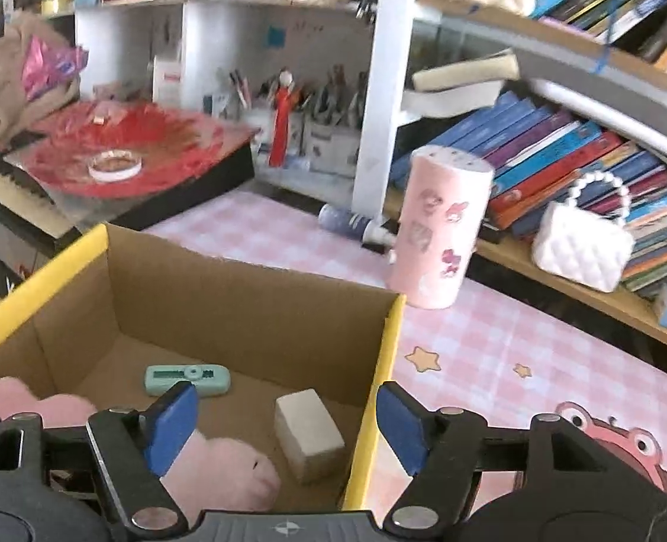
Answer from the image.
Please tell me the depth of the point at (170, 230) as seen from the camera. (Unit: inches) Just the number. 21.4
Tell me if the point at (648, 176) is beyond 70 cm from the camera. nope
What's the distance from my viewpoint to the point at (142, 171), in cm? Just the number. 55.8
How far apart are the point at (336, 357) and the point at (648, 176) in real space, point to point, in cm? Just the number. 46.9
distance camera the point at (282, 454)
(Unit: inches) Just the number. 11.8
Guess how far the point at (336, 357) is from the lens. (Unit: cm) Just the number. 32.1
